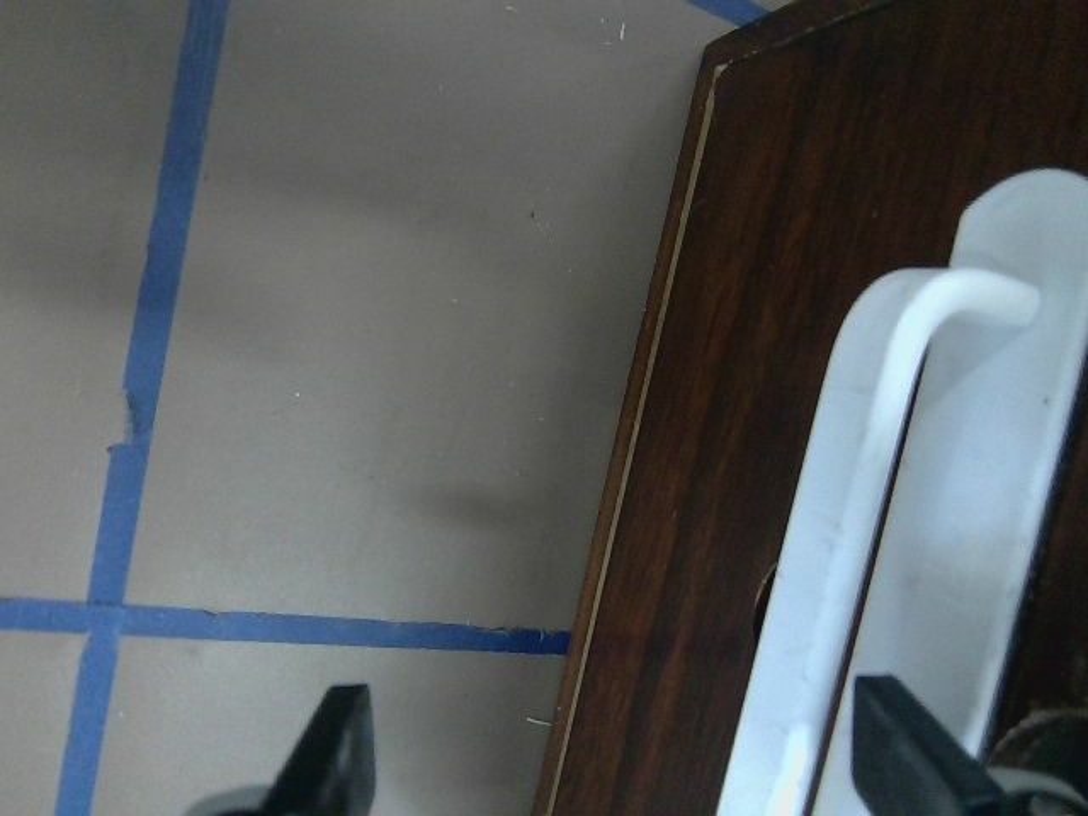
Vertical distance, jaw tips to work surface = 12.9 centimeters
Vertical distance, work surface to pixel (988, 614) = 17.3 centimeters
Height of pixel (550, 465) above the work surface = 0.0 centimeters
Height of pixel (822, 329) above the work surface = 9.6 centimeters
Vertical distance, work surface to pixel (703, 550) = 6.8 centimeters
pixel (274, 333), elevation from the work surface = 0.0 centimeters
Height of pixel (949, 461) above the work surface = 15.9 centimeters
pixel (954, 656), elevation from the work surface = 16.9 centimeters
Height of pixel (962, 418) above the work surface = 15.9 centimeters
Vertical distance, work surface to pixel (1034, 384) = 17.0 centimeters
